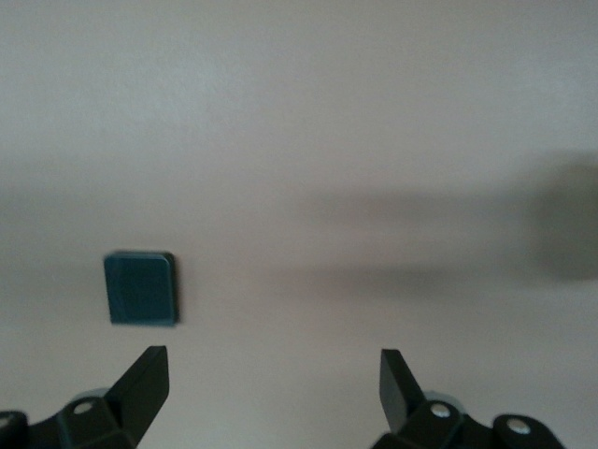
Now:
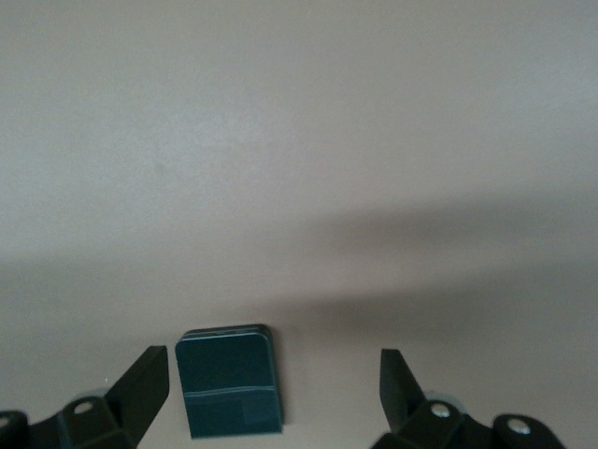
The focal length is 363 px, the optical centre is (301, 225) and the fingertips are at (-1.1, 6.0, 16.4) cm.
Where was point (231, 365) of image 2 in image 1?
[142, 278]
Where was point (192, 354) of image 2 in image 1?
[115, 267]
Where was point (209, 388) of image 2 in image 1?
[125, 292]
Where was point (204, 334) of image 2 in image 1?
[125, 255]
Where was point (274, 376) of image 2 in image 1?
[171, 290]
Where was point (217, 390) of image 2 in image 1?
[131, 294]
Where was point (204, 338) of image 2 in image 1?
[125, 257]
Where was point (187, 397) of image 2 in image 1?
[109, 294]
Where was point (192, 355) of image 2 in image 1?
[115, 268]
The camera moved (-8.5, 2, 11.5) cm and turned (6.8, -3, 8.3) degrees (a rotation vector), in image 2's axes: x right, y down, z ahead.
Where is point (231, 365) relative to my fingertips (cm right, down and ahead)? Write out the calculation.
Same point in image 1: (142, 278)
Lens distortion: small
Without the rotation = (142, 278) rotated by (-6.8, 3, -8.3) degrees = (172, 343)
Parallax in x = 172 - 231 = -59 px
Pixels from centre = 172 - 301 = -129 px
Depth = (focal length * move right - pixels from centre * move ahead) / parallax = (363 * (-8.5) - (-129) * 11.5) / (-59) = (-3085.5 - (-1483.5)) / (-59) = -1602 / (-59) = 27.2 cm
Right of the camera = (x - centre x) * depth / focal length = (231 - 301) * 27.2 / 363 = -5.2 cm
Down from the camera = (y - centre y) * depth / focal length = (365 - 225) * 27.2 / 363 = 10.5 cm
From the fingertips = (right, down, depth) - fingertips = (-5.2, 10.5, 27.2) - (-1.1, 6.0, 16.4) = (-4.1, 4.5, 10.8) cm
Between the fingers? no
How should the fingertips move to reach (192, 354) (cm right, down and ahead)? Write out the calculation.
Same point in image 1: (115, 267)
Lens distortion: small
Without the rotation = (115, 267) rotated by (-6.8, 3, -8.3) degrees = (145, 335)
Parallax in x = 145 - 192 = -47 px
Pixels from centre = 145 - 301 = -156 px
Depth = (focal length * move right - pixels from centre * move ahead) / parallax = (363 * (-8.5) - (-156) * 11.5) / (-47) = (-3085.5 - (-1794)) / (-47) = -1291.5 / (-47) = 27.5 cm
Right of the camera = (x - centre x) * depth / focal length = (192 - 301) * 27.5 / 363 = -8.3 cm
Down from the camera = (y - centre y) * depth / focal length = (354 - 225) * 27.5 / 363 = 9.8 cm
From the fingertips = (right, down, depth) - fingertips = (-8.3, 9.8, 27.5) - (-1.1, 6.0, 16.4) = (-7.2, 3.8, 11.1) cm
Between the fingers? no
